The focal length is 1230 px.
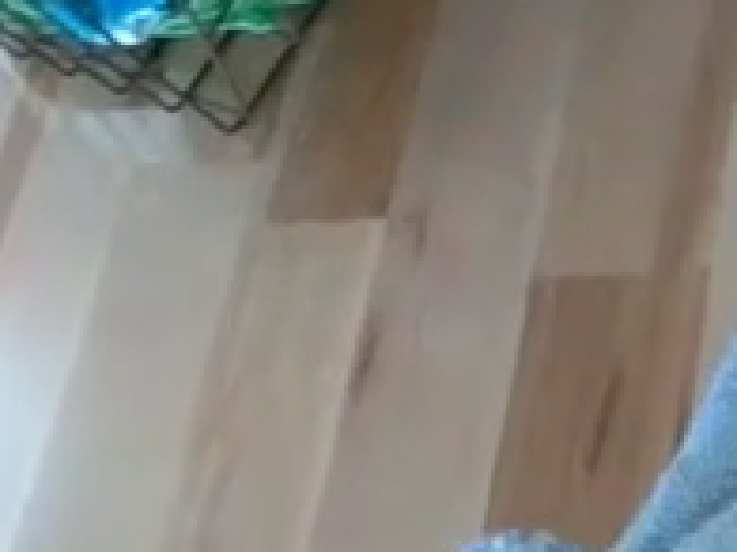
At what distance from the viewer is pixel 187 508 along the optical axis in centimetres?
30.9

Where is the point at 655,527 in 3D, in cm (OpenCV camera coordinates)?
(6.1, 5.3, 25.2)

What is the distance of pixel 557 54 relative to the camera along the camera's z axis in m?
0.336

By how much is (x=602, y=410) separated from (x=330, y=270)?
0.290 ft

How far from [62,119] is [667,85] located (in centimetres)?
19.7

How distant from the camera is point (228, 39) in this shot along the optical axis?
39.3 centimetres

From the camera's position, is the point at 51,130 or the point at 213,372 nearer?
the point at 213,372

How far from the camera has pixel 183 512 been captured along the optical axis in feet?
1.015

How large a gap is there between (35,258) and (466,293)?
0.145 meters

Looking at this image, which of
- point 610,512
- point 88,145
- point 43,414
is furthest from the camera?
point 88,145

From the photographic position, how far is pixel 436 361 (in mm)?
301

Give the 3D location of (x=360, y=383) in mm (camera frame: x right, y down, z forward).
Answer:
(-2, 27, 307)

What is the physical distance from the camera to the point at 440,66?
0.351 metres

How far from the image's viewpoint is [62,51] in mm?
424

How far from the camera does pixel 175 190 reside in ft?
1.213

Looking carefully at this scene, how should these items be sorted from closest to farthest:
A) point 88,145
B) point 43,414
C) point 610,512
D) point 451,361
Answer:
point 610,512
point 451,361
point 43,414
point 88,145

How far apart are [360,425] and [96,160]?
142 millimetres

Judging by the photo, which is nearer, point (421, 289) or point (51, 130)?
point (421, 289)

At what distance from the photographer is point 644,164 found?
0.306m

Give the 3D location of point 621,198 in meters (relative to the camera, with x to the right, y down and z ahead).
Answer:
(0.062, -0.018, 0.303)

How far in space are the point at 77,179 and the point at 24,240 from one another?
0.082 feet
